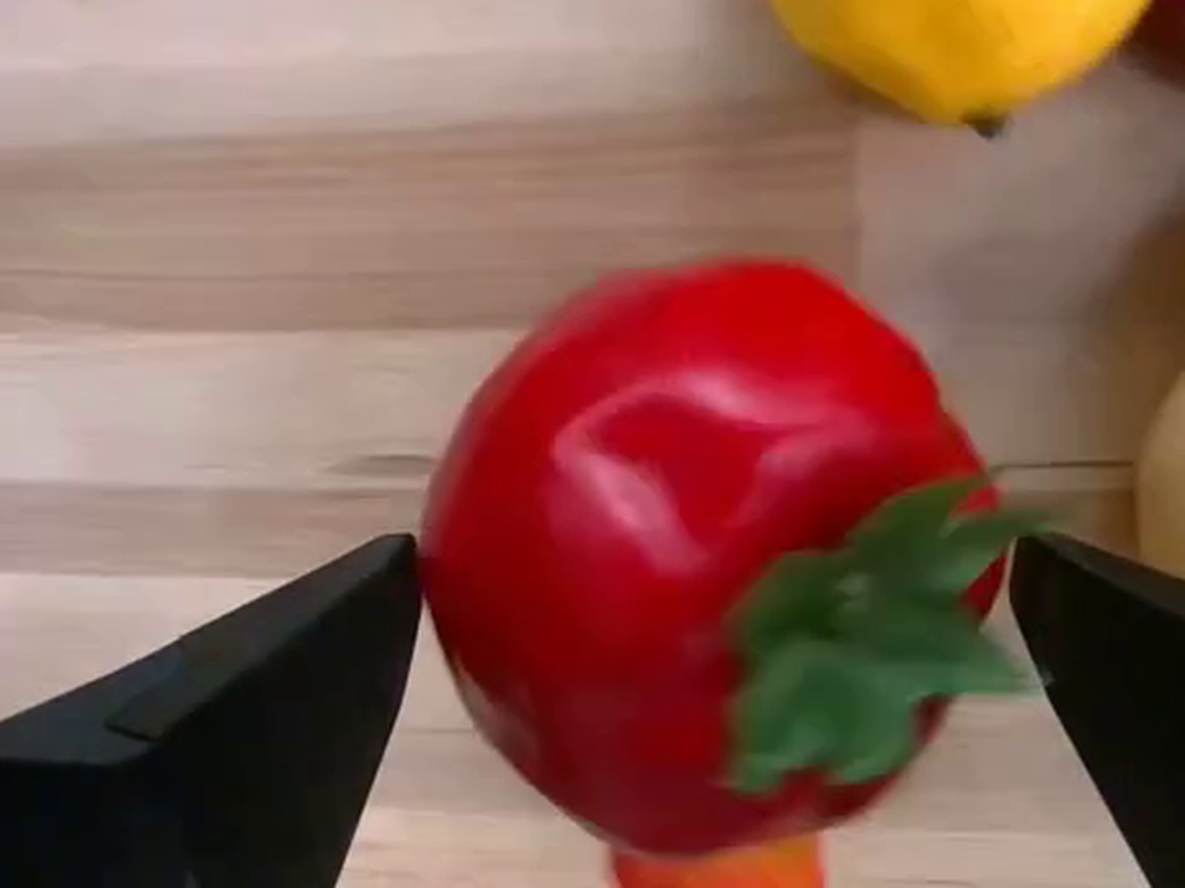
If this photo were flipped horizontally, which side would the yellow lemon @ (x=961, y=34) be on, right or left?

left

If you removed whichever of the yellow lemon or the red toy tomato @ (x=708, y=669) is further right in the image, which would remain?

the red toy tomato

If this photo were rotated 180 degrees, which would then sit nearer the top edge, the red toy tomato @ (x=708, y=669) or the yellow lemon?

the red toy tomato

